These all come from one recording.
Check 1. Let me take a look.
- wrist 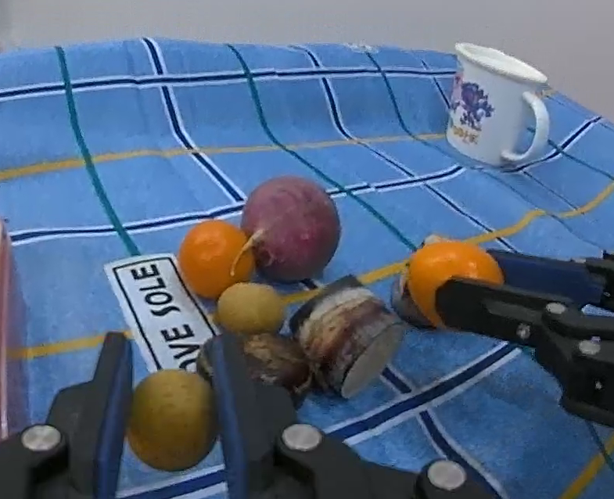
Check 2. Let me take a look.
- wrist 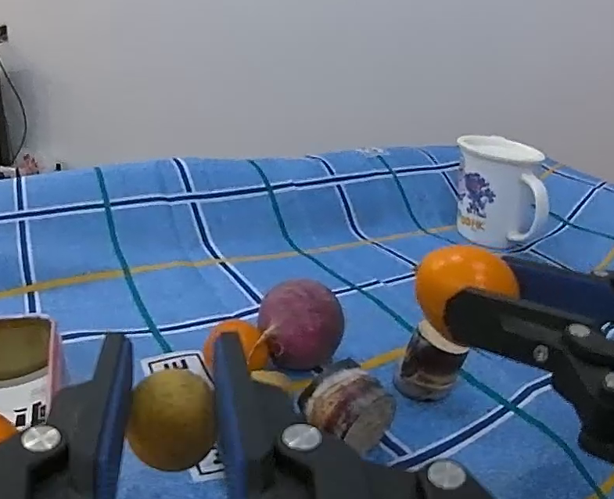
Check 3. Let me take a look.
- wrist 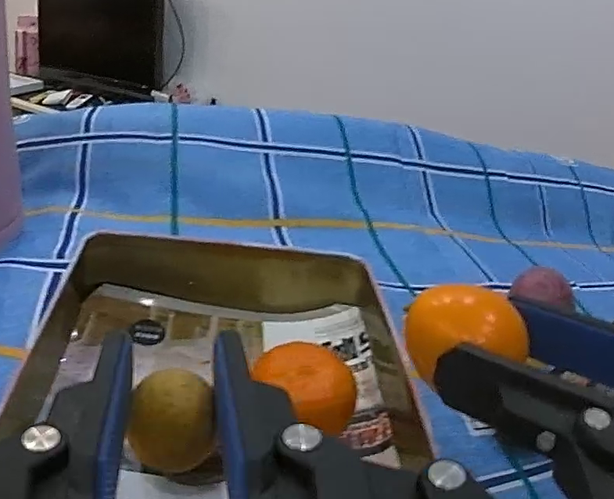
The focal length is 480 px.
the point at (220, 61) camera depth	1659 mm
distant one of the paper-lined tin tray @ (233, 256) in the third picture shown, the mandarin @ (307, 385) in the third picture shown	the paper-lined tin tray
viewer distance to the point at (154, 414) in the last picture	107 mm
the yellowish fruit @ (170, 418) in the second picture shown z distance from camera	108 mm
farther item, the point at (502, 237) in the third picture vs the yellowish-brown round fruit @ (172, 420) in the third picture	the point at (502, 237) in the third picture
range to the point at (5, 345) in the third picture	202 mm
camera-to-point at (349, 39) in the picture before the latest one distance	1312 mm
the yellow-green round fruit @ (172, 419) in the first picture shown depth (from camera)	108 mm
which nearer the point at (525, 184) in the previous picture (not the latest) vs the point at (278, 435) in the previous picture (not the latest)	the point at (278, 435) in the previous picture (not the latest)
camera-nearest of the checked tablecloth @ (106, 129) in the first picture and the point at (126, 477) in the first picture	the point at (126, 477) in the first picture
